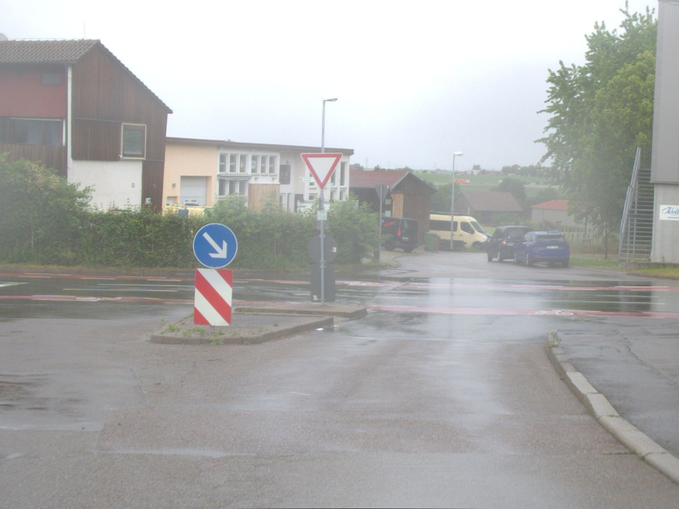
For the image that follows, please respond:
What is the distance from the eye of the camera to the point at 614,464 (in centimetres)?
975

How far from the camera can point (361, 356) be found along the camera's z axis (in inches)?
674

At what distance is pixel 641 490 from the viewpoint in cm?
873

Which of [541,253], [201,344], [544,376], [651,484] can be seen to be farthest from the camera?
[541,253]

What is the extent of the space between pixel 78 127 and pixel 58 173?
31.6 feet

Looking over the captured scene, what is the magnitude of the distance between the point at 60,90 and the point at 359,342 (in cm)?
4075

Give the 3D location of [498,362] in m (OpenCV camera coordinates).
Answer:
(1.84, 1.24, 16.87)

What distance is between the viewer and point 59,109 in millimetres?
57776

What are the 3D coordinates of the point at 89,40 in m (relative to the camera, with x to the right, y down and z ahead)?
(-9.87, -8.39, 57.39)

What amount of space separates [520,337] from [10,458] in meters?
12.8

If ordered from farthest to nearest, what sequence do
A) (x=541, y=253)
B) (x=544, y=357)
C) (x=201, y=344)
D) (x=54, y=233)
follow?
(x=541, y=253) > (x=54, y=233) > (x=201, y=344) > (x=544, y=357)

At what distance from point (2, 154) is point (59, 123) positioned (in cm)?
305

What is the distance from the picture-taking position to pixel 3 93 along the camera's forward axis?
58.7m

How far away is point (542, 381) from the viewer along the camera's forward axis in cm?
1469

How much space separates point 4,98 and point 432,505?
52950 mm

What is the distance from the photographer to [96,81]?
186 feet

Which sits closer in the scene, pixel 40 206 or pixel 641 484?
pixel 641 484

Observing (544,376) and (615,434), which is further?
(544,376)

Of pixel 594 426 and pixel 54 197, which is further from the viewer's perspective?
pixel 54 197

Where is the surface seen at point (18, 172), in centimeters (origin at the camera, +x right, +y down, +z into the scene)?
(-1053, -267, 4768)

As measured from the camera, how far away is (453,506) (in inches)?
317

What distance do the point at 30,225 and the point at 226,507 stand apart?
41301mm

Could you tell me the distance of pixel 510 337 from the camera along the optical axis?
21287 millimetres
